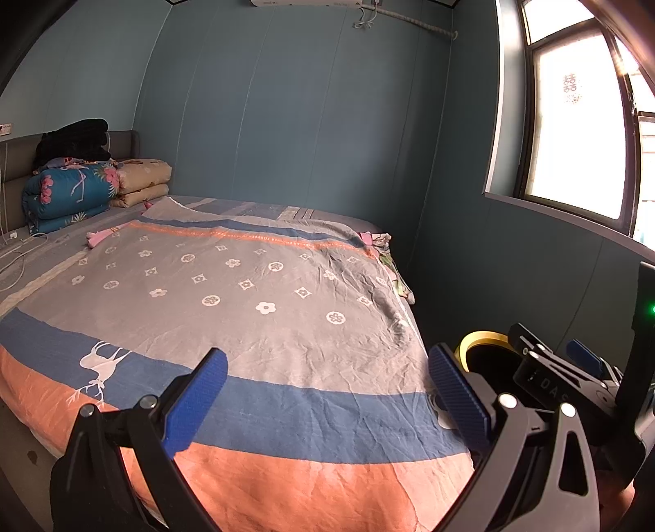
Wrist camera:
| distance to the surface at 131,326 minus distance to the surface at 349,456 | 12.9cm |
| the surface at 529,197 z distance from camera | 78.3cm |
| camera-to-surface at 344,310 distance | 59.7cm |
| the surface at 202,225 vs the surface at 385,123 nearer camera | The surface at 202,225 |
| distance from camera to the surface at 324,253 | 86.8cm |
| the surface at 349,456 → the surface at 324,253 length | 68.5cm |
